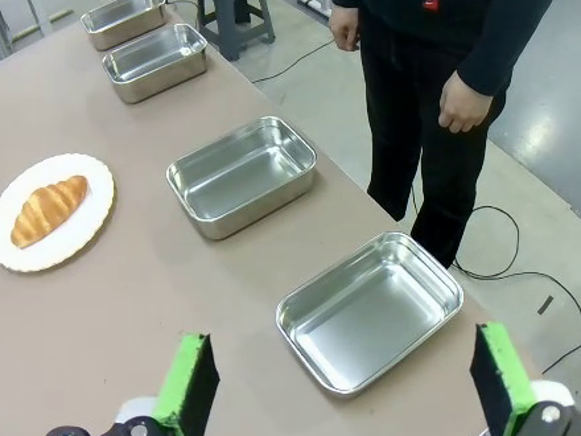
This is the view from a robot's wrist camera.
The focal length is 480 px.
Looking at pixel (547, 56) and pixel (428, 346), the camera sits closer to pixel (428, 346).
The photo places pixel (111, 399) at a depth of 49.7 centimetres.
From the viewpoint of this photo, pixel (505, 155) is 187.7 centimetres away.
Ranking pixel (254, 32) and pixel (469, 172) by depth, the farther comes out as pixel (254, 32).
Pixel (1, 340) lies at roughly 55.0 centimetres from the camera.
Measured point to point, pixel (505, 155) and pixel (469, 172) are 96.3 centimetres apart.
